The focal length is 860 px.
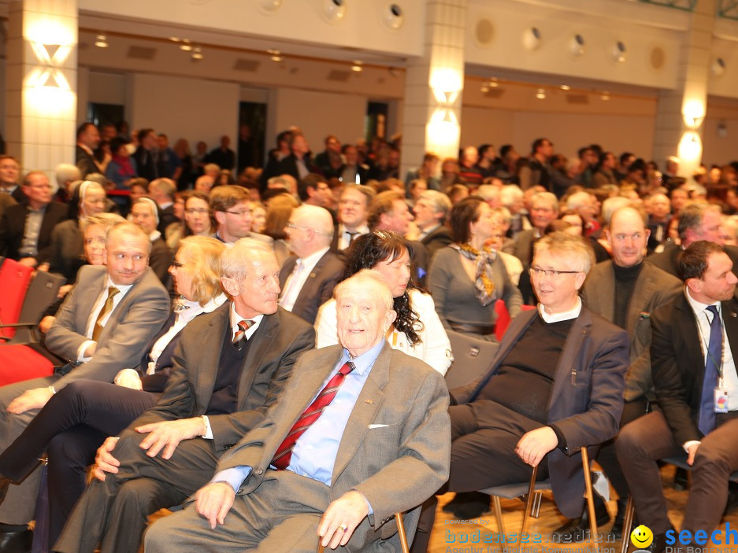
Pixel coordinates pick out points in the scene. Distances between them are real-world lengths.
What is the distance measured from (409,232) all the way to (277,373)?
3966 mm

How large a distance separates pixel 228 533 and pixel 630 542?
6.51 ft

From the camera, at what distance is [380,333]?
3.02 metres

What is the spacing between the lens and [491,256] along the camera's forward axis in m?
5.39

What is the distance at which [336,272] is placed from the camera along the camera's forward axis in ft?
15.7

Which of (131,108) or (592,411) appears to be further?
(131,108)

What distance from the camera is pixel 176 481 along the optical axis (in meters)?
3.21

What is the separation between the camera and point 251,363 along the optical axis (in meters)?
3.33

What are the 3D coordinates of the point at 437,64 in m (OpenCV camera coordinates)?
(0.97, -3.00, 12.12)

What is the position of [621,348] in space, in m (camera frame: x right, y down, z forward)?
(1.06, 0.30, 3.59)

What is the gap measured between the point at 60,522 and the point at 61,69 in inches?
280

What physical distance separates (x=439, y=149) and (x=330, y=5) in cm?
258

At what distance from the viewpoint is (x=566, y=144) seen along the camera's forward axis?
903 inches

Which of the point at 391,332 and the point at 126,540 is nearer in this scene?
the point at 126,540

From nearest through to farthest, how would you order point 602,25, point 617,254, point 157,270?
point 617,254 < point 157,270 < point 602,25

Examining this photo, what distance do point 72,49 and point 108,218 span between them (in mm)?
5102

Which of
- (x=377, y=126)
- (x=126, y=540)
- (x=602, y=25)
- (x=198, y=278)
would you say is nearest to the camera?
(x=126, y=540)

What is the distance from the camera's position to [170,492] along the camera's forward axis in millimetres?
3215

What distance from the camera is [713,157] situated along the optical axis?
73.2 feet

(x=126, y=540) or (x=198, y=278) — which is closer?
(x=126, y=540)

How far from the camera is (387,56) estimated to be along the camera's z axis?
1243 centimetres

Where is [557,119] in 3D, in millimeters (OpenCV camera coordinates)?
(5076, -4247, 23007)

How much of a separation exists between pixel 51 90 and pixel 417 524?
7775 mm
